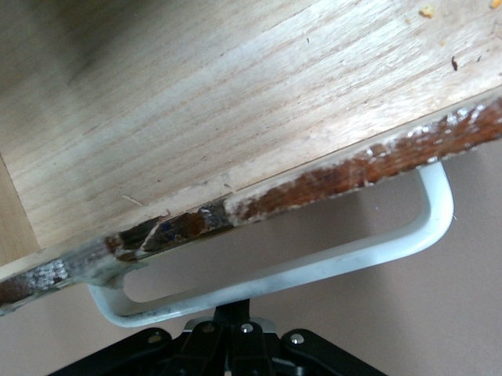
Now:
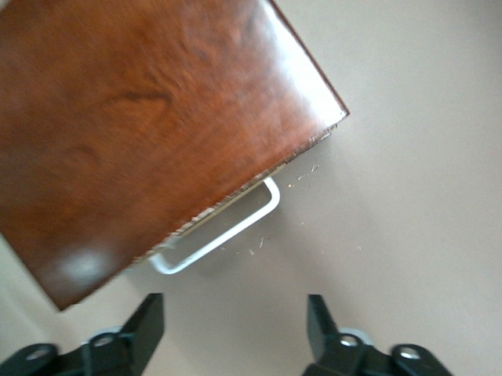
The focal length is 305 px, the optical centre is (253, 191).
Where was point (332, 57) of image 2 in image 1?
out of view
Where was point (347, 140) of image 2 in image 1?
out of view
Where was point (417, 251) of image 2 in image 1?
out of view
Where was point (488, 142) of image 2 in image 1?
out of view
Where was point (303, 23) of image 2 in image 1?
out of view
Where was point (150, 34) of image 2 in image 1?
out of view
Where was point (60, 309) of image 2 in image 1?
out of view
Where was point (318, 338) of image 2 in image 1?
on the gripper
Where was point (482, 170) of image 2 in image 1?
out of view
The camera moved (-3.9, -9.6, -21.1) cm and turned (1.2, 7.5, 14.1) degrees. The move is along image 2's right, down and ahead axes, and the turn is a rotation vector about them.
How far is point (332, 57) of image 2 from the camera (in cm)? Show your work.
Same point in image 1: out of view, so can't triangulate
Estimated depth ~ 42.7 cm
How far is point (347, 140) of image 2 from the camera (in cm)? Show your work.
Same point in image 1: out of view, so can't triangulate
Estimated depth ~ 44.1 cm
